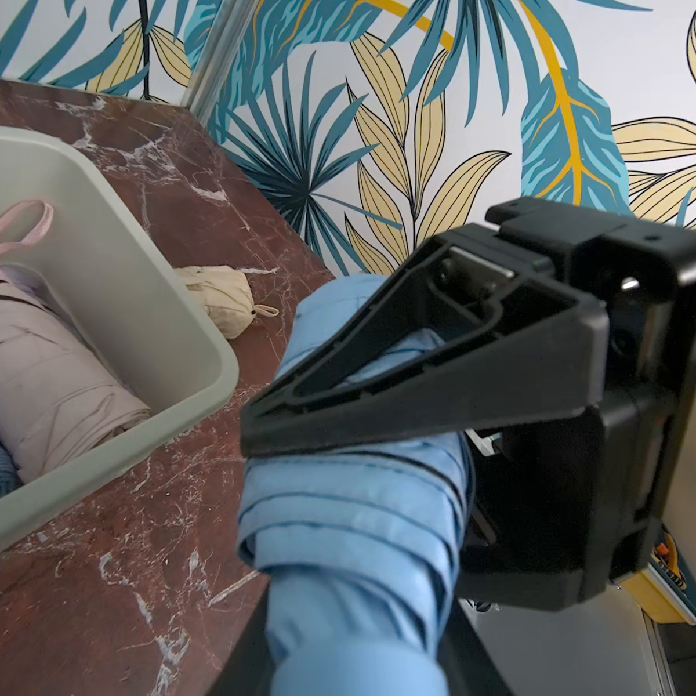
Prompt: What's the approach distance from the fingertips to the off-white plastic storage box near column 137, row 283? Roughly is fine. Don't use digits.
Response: Two hundred four millimetres

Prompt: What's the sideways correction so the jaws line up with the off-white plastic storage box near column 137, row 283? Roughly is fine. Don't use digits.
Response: Left one hundred fifty-five millimetres

